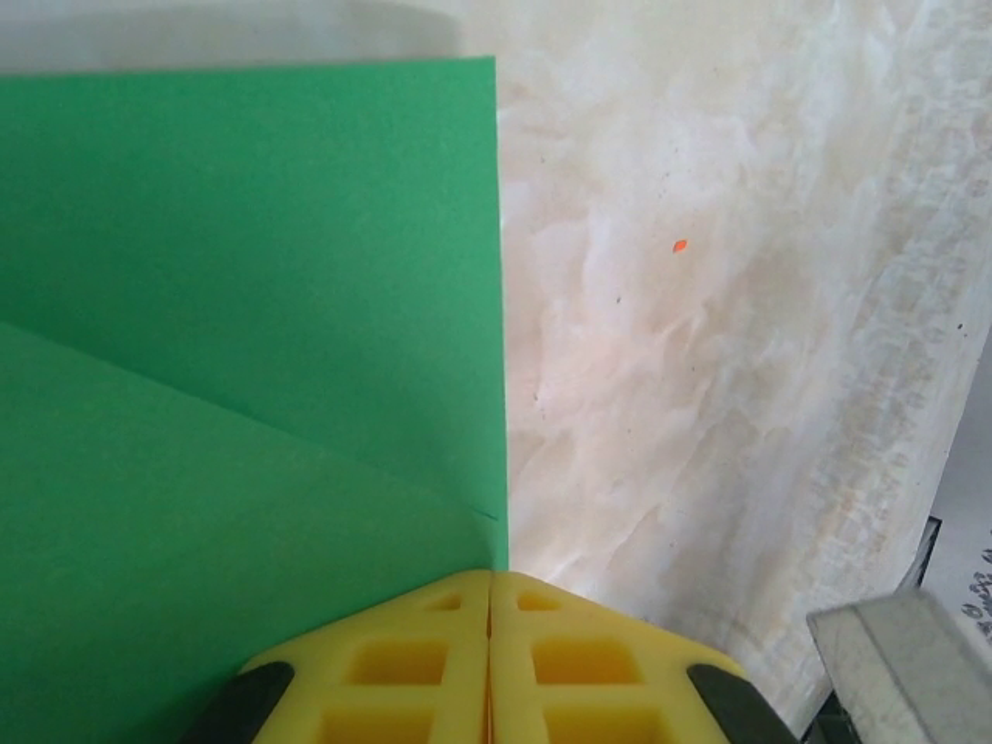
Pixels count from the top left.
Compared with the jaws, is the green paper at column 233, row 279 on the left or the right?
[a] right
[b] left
[b] left
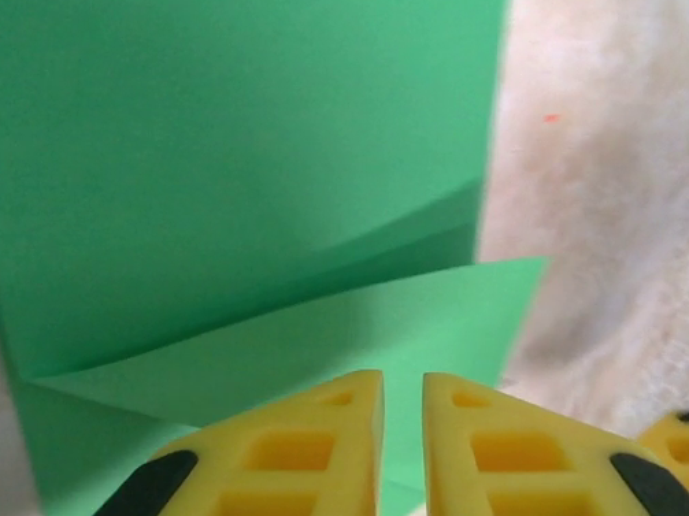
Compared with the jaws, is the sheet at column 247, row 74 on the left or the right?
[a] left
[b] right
[a] left
